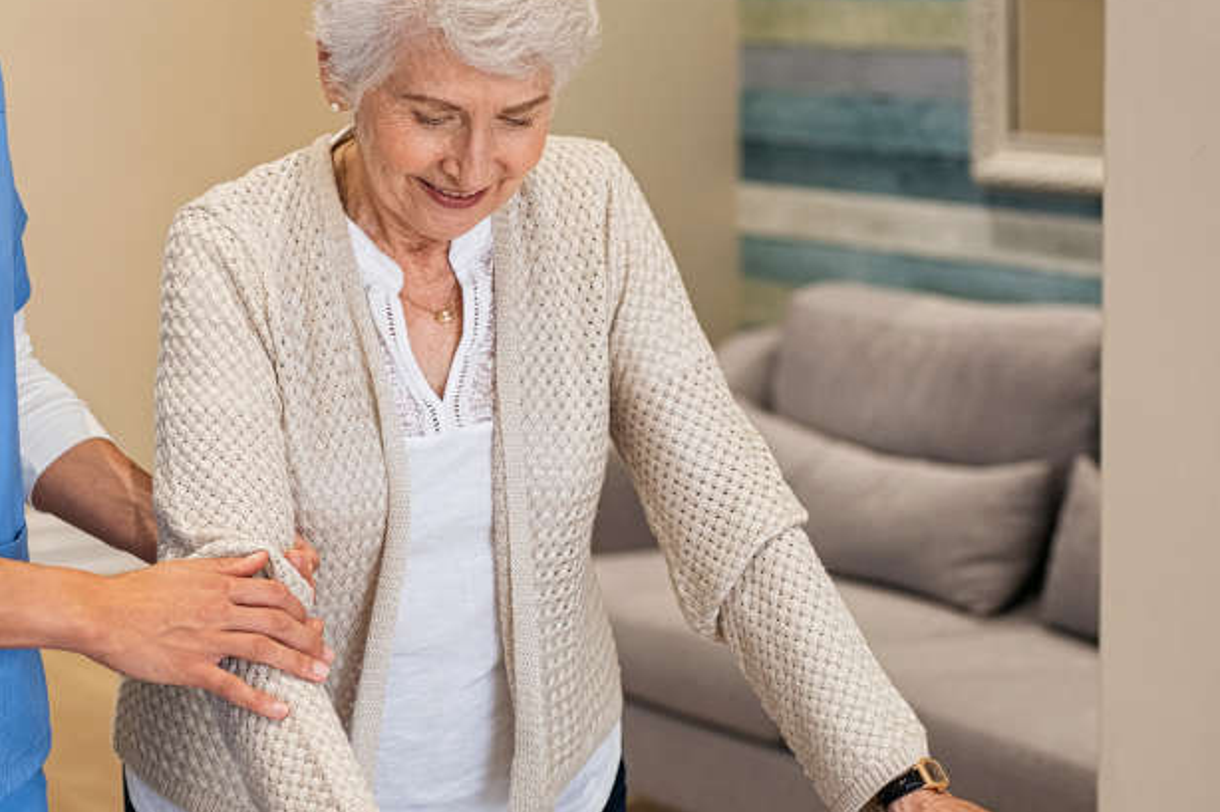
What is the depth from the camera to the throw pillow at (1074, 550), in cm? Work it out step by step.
Opposite edges: (1080, 458), (1074, 637)
Actual span across the view ≈ 26.4 cm
Span in the image = √((1080 − 1074)² + (637 − 458)²) = 179 px
Focal length ≈ 2640 px
Distance from the camera = focal length × actual span / span in the image = 2640 × 26.4 / 179 = 389.4 cm
